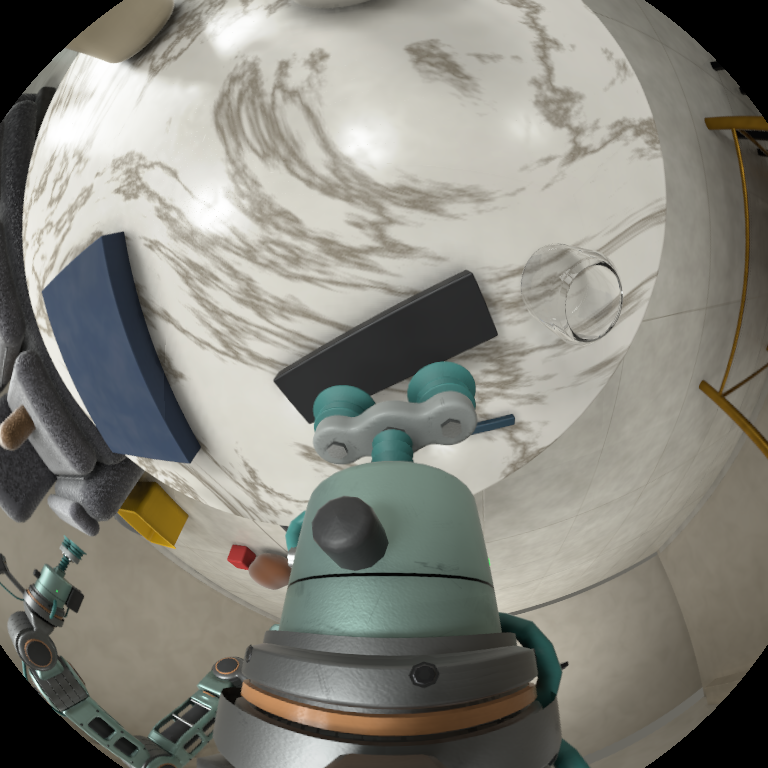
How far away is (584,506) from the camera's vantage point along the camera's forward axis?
1.220m

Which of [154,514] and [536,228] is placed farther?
[154,514]

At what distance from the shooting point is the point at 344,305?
23.0 centimetres

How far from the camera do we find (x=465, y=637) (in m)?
0.030

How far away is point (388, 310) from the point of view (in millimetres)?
223

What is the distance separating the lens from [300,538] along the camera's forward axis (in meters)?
0.060

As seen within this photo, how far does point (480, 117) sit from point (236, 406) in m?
0.372

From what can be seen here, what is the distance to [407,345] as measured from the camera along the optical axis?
8.99 inches

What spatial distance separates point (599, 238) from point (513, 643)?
0.972ft

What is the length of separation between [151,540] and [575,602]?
17.100ft

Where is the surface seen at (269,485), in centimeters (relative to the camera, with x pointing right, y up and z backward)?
(-16.5, -14.6, -36.1)

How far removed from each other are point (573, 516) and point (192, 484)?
181.5cm

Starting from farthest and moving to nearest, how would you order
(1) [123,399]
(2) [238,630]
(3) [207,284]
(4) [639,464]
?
(2) [238,630]
(4) [639,464]
(1) [123,399]
(3) [207,284]

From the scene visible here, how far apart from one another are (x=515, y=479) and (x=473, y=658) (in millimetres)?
1225

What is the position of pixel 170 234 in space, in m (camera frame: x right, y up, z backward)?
(-0.207, 0.145, -0.188)

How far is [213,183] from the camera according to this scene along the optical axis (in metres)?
0.168

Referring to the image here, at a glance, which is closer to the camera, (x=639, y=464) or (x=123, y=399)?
(x=123, y=399)

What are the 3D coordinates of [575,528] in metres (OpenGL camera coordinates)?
(1.254, -0.946, -1.359)

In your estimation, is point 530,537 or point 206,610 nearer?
point 530,537

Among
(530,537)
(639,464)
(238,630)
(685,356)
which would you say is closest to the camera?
(685,356)

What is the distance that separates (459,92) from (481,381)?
26.8 centimetres

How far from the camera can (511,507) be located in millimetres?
1170

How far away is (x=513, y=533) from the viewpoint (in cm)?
131.7
